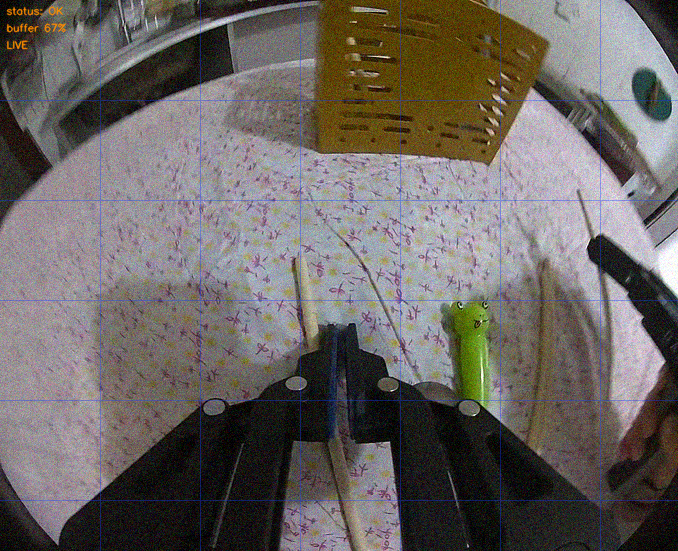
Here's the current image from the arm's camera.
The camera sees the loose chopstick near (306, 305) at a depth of 5 inches.
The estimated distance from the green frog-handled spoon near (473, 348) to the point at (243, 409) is 4 inches.
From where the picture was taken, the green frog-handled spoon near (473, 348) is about 5 inches away.
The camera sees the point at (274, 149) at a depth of 7 inches.
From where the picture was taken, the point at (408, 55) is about 4 inches away.
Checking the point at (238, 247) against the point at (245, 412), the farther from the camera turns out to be the point at (238, 247).
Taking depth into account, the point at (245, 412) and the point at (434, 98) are 8 inches apart.
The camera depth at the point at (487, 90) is 5 inches.
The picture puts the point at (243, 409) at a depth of 3 inches.
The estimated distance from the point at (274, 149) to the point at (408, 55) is 4 inches.
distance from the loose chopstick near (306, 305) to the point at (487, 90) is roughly 7 inches
